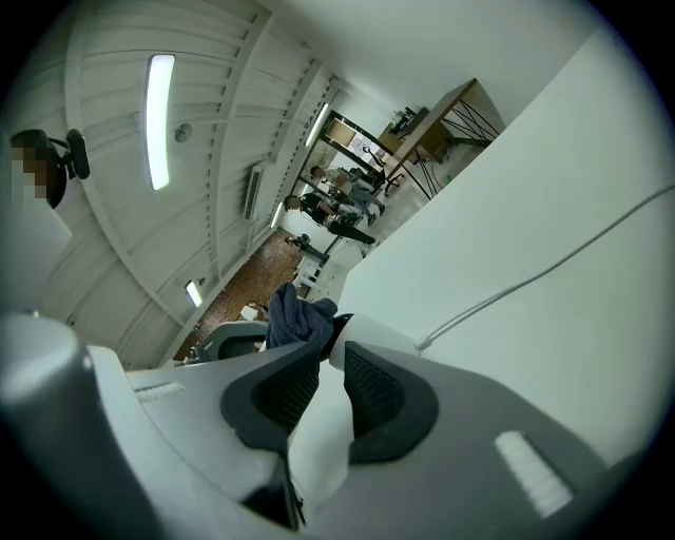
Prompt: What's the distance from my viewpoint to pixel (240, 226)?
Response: approx. 409.4 cm

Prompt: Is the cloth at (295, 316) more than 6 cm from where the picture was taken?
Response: yes

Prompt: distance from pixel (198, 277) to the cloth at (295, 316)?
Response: approx. 472.3 cm

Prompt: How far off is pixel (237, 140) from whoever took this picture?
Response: approx. 207.2 cm

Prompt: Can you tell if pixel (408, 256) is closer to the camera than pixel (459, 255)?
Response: no

